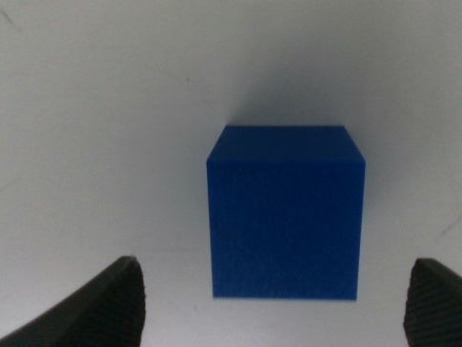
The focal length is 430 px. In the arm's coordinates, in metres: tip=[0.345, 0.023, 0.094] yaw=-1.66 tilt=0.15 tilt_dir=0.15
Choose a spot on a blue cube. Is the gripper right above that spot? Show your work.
Blue cube: pixel (286, 212)
Spot straight below the gripper: (272, 258)
Offset right in the picture ≈ 0.005 m
Offset up in the picture ≈ 0.016 m
Picture right, in the arm's axes = (cos(yaw), sin(yaw)) = (cos(-1.66), sin(-1.66)) = (-0.089, -0.996)
Picture up, in the arm's axes = (-sin(yaw), cos(yaw)) = (0.996, -0.089)
Move = offset right × picture right + offset up × picture up = 0.005 × (-0.089, -0.996) + 0.016 × (0.996, -0.089) = (0.015, -0.006) m
Goal = tip + move = (0.345, 0.023) + (0.015, -0.006) = (0.360, 0.017) m
Distance to move = √(0.015² + (-0.006)²) = 0.016 m
Lined up (within 0.02 m)? 0.016 < 0.02, so yes
